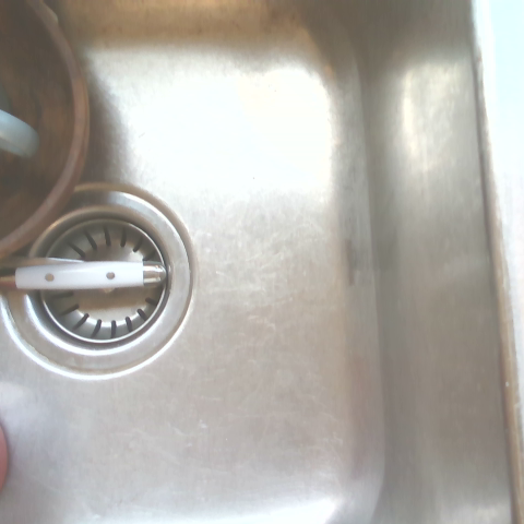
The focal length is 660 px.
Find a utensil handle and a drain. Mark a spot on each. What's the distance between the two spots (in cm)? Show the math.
Utensil handle: pixel (90, 275), depth ≈ 38.6 cm
Drain: pixel (99, 317), depth ≈ 40.1 cm
Offset in the image plane ≈ 2.5 cm
Depth offset = 40.1 − 38.6 = 1.5 cm
Total distance = √(offset in the image plane² + depth offset²) = √(2.5² + 1.5²) = 2.9 cm
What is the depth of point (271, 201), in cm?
39.9
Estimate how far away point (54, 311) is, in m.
0.399
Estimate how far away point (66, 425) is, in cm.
38.7
